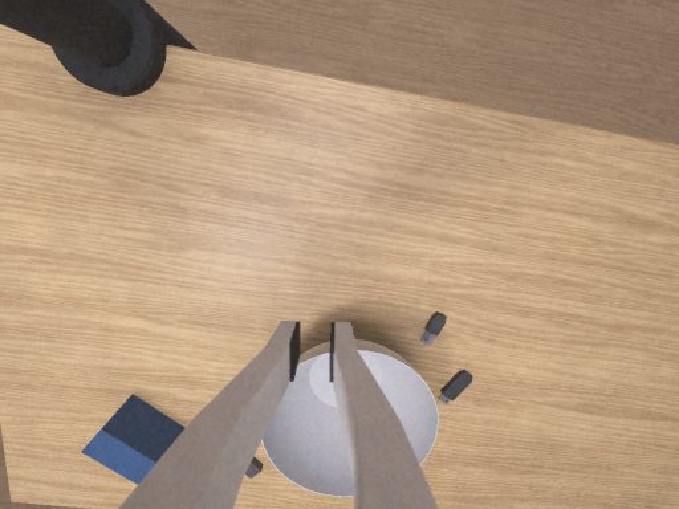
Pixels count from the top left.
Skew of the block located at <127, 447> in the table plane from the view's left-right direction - 43°
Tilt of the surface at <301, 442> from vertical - 29°
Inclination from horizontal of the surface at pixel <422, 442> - 78°
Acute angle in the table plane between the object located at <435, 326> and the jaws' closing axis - 66°
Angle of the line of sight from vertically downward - 15°
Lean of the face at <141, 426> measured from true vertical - 0°
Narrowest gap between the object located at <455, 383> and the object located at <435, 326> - 6 cm
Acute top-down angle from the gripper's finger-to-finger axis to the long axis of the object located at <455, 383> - 54°
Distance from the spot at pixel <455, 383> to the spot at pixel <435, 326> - 9 cm
